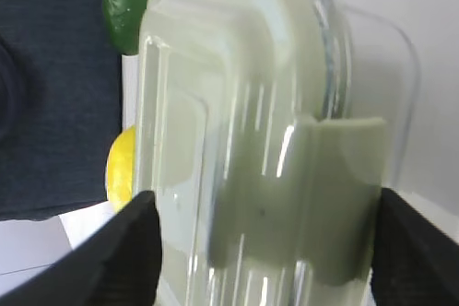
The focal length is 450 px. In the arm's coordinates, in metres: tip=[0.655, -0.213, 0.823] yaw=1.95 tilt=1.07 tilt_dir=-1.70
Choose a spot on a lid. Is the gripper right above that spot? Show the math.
Lid: at (259, 171)
Going straight down, the gripper lands at: (262, 220)
Error right in the picture ≈ 0.018 m
Error up in the picture ≈ 0.015 m
Picture right, in the arm's axes = (cos(yaw), sin(yaw)) = (cos(1.95), sin(1.95)) = (-0.370, 0.929)
Picture up, in the arm's axes = (-sin(yaw), cos(yaw)) = (-0.929, -0.370)
Move = error right × picture right + error up × picture up = 0.018 × (-0.370, 0.929) + 0.015 × (-0.929, -0.370) = (-0.021, 0.011) m
New position = tip + move = (0.655, -0.213) + (-0.021, 0.011) = (0.634, -0.202) m
Distance to move = √((-0.021)² + 0.011²) = 0.024 m
Lined up (within 0.02 m)? 0.024 ≥ 0.02, so no
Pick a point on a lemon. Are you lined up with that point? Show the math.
Lemon: at (120, 162)
Going straight down, the gripper lands at: (262, 220)
Error right in the picture ≈ -0.156 m
Error up in the picture ≈ 0.007 m
Picture right, in the arm's axes = (cos(yaw), sin(yaw)) = (cos(1.95), sin(1.95)) = (-0.370, 0.929)
Picture up, in the arm's axes = (-sin(yaw), cos(yaw)) = (-0.929, -0.370)
Move = error right × picture right + error up × picture up = -0.156 × (-0.370, 0.929) + 0.007 × (-0.929, -0.370) = (0.051, -0.148) m
New position = tip + move = (0.655, -0.213) + (0.051, -0.148) = (0.706, -0.361) m
Distance to move = √(0.051² + (-0.148)²) = 0.157 m
Lined up (within 0.02 m)? 0.157 ≥ 0.02, so no
